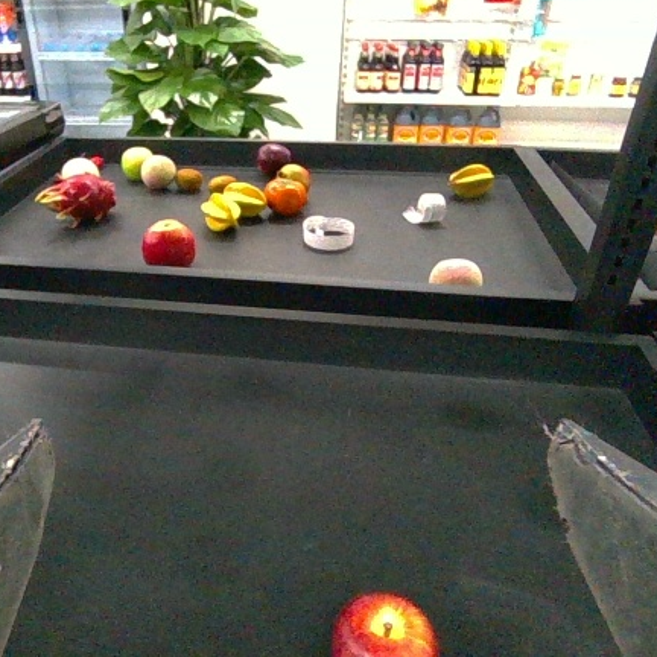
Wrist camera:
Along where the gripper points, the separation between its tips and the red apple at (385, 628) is 19.3 centimeters.
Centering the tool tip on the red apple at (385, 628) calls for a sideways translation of 10.3 centimeters to the right.
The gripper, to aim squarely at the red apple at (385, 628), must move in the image down.
